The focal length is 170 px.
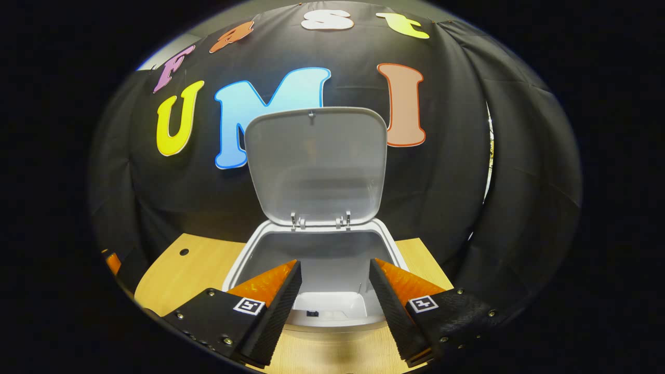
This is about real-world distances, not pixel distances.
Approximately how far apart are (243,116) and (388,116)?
0.39 meters

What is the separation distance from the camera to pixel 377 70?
1.088 ft

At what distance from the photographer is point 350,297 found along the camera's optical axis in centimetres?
34.6

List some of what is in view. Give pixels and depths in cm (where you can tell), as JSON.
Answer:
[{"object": "garbage bin", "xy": [387, 244], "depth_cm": 20.5}, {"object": "wooden desktop", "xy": [177, 275]}]

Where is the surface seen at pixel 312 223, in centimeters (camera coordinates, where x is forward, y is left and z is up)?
(26.3, 3.3, -5.8)

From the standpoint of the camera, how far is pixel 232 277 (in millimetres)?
142

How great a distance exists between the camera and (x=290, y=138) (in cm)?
19.6

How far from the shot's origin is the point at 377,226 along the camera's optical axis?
24.9cm

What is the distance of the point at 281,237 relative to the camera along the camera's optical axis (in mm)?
265

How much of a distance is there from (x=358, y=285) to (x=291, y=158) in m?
0.36

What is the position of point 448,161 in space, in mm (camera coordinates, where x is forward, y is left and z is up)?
(444, -381, 115)

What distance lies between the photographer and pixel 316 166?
0.22m

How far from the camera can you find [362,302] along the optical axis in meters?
0.32

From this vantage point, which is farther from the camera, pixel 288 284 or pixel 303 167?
pixel 303 167

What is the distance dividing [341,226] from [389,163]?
282mm

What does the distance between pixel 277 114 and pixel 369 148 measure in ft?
0.42

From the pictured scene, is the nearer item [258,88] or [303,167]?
[303,167]

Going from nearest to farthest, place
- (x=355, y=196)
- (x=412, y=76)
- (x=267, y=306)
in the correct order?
(x=267, y=306)
(x=355, y=196)
(x=412, y=76)
